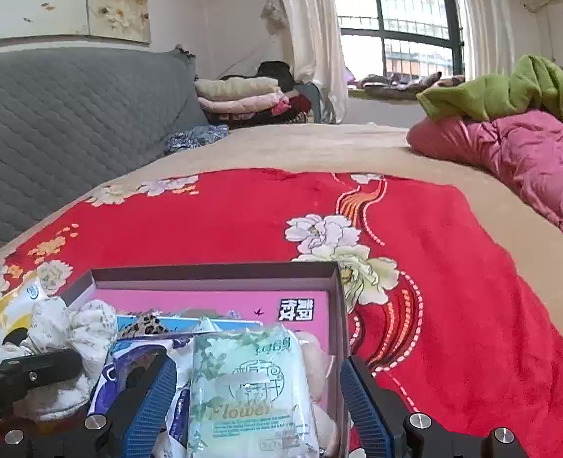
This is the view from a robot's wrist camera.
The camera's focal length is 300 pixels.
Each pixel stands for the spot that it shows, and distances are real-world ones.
The point at 180,197 is how far from the point at 326,228? Tell me briefly.
Answer: They're about 30.9 cm apart.
Of the two, the point at 180,197 and the point at 402,138, which one is farther back? Tell me briefly.
Answer: That's the point at 402,138.
Along the viewing direction, how far away is the point at 326,228? Tell me briefly.
Answer: Approximately 42.1 cm.
Does the point at 333,99 or the point at 297,188 sit farther from the camera? Tell me briefly.
Answer: I think the point at 333,99.
Distance from camera to the point at 410,64: does it exceed 130 cm?
Answer: Yes
